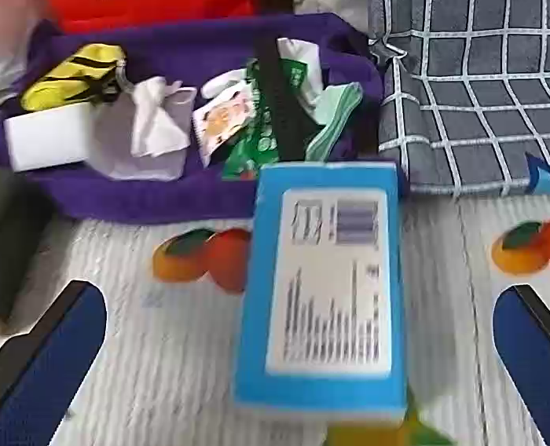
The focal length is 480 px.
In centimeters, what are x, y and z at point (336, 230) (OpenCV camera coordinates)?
(3.6, 0.5, 28.3)

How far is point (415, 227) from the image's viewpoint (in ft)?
1.118

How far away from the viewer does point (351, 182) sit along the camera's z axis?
0.979 ft

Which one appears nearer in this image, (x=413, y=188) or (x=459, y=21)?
(x=413, y=188)

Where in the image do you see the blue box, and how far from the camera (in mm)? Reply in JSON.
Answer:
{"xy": [331, 285], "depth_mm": 265}

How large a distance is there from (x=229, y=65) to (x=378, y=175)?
0.230 m

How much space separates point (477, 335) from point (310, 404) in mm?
127

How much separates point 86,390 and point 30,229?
0.139 metres

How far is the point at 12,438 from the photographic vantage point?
0.235 feet

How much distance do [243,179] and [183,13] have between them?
0.224 m

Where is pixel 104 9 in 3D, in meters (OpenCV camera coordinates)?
(-0.185, -0.221, 0.458)

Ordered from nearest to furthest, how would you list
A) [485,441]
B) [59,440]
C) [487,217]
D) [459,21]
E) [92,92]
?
[485,441], [59,440], [487,217], [459,21], [92,92]

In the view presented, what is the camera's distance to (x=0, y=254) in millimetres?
326

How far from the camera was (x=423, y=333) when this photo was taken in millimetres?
299

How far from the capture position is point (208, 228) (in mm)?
365

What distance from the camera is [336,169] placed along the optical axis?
306mm

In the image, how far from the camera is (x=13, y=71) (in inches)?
18.82

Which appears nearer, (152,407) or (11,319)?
(152,407)
